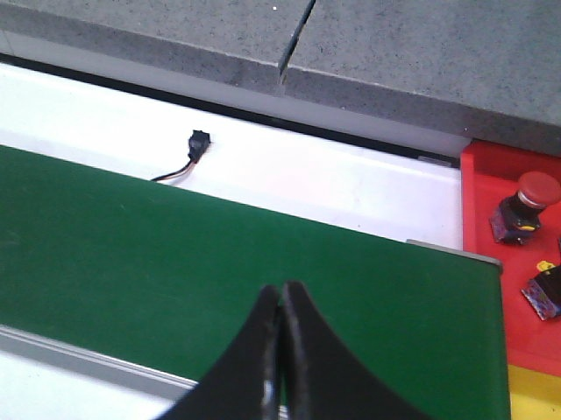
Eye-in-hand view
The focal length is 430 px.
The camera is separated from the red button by 0.393 metres.
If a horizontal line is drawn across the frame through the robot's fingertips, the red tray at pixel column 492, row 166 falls above it.
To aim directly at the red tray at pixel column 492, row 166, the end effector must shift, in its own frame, down.
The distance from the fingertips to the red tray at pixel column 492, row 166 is 0.449 metres.
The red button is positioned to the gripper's right.
